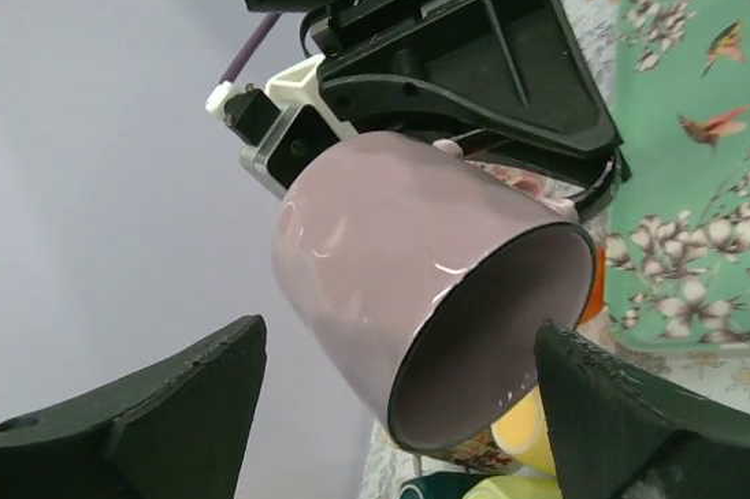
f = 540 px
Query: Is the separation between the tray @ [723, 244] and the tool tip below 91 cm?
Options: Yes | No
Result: Yes
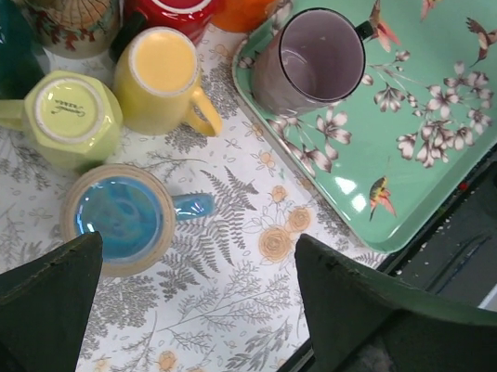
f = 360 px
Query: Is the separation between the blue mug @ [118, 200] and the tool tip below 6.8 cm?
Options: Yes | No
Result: No
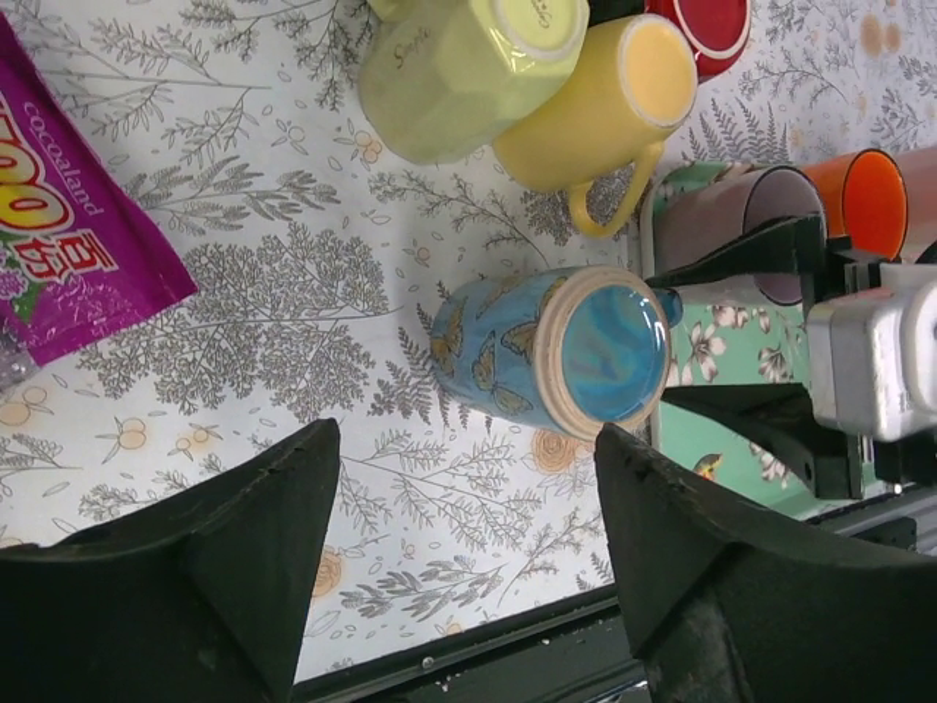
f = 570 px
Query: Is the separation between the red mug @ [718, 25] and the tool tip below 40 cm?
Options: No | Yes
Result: Yes
